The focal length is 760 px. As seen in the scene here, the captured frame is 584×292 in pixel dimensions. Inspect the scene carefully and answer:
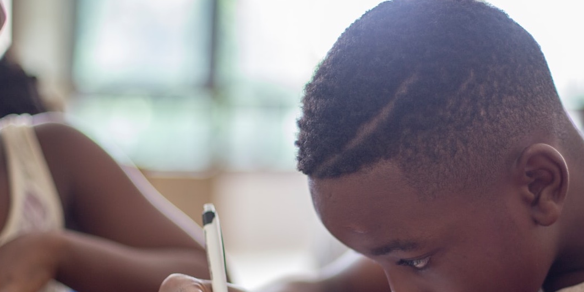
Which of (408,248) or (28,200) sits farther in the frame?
(28,200)

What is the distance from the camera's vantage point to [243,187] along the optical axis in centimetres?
577

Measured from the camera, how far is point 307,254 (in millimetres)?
5190

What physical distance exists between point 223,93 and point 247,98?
0.68ft

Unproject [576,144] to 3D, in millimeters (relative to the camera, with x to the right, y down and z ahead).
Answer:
(319, -3, 829)

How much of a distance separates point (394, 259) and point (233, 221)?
5015mm

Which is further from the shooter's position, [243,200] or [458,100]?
[243,200]

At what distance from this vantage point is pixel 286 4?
18.8ft

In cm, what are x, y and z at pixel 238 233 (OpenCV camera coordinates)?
(-39, 65, 573)

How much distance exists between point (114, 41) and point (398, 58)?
4.99 m

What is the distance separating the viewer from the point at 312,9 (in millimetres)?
5732

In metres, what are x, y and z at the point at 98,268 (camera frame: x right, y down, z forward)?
(-0.26, 0.17, 1.08)

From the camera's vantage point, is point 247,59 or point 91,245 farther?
point 247,59

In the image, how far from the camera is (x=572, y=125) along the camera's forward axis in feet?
2.79

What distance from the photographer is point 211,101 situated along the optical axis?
566 centimetres

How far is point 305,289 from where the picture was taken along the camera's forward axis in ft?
3.69

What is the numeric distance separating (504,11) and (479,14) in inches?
2.4

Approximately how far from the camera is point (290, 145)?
608cm

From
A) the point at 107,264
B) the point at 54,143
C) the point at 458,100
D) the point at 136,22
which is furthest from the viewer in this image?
the point at 136,22

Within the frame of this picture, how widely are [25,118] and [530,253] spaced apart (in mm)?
1221

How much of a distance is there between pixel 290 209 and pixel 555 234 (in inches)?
200

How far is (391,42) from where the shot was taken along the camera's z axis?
2.49 ft

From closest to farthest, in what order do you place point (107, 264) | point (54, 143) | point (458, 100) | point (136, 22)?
1. point (458, 100)
2. point (107, 264)
3. point (54, 143)
4. point (136, 22)
